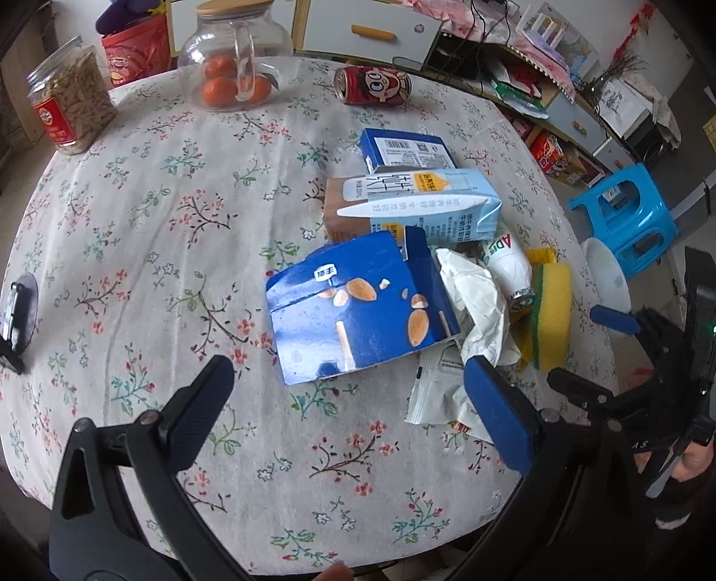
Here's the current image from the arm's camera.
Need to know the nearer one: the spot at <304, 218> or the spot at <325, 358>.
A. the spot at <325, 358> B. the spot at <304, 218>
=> A
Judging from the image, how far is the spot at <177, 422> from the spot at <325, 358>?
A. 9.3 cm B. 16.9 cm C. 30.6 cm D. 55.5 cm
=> A
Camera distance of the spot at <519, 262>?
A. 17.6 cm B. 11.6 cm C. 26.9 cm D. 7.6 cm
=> A
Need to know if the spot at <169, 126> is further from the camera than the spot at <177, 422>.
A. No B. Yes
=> B
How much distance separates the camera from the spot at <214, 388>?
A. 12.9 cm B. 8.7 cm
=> B
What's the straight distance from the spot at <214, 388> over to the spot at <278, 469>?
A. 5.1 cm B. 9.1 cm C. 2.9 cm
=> B
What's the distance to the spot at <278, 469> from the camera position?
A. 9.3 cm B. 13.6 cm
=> B
